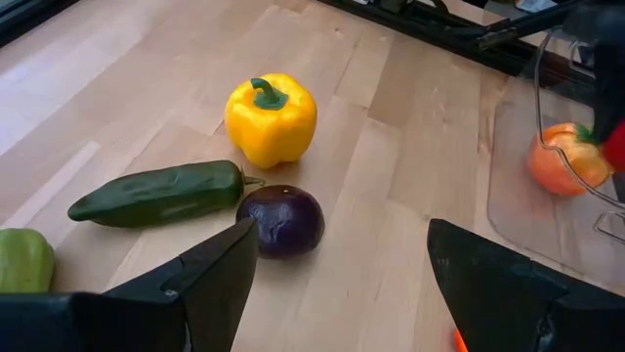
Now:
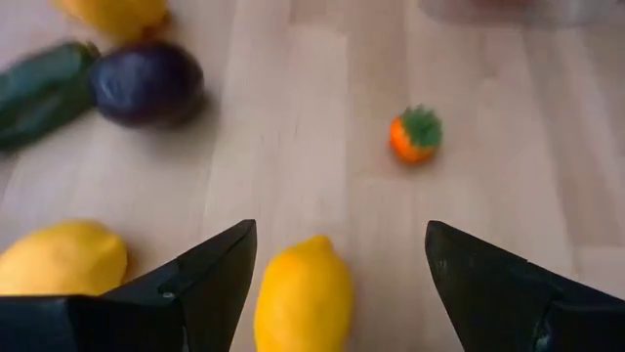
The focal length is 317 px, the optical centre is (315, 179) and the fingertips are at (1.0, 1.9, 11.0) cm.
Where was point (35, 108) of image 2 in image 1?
[187, 204]
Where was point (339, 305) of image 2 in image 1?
out of view
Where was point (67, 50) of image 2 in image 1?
[227, 169]
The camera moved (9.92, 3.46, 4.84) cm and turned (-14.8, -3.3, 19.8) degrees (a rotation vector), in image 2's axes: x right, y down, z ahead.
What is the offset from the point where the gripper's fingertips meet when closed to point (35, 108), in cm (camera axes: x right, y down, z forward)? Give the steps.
Same point in image 1: (187, 204)
Lens distortion: small
Without the rotation = (187, 204) rotated by (14.8, 3.3, -19.8) degrees = (210, 162)
Parallax in x = 210 − 35 = 175 px
Pixels from centre = 210 − 315 = -105 px
Depth = (focal length × move right − pixels from centre × move ahead) / parallax = (317 × 9.92 − (-105) × 4.84) / 175 = (3144.64 − (-508.2)) / 175 = 3652.84 / 175 = 20.9 cm
Right of the camera ≈ -18.7 cm
Down from the camera ≈ -4.8 cm
From the fingertips = (right, down, depth) − fingertips = (-18.7, -4.8, 20.9) − (1.0, 1.9, 11.0) = (-19.7, -6.7, 9.9) cm
Is that point where the fingertips would close? no
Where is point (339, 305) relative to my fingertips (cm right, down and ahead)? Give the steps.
Same point in image 1: out of view, so can't triangulate
Depth by eye ≈ 14.9 cm
Right of the camera = (x − centre x) × depth / focal length = (339 − 315) × 14.9 / 317 = 1.1 cm
Down from the camera = (y − centre y) × depth / focal length = (305 − 179) × 14.9 / 317 = 5.9 cm
From the fingertips = (right, down, depth) − fingertips = (1.1, 5.9, 14.9) − (1.0, 1.9, 11.0) = (0.1, 4.0, 3.9) cm
Is that point where the fingertips would close? no
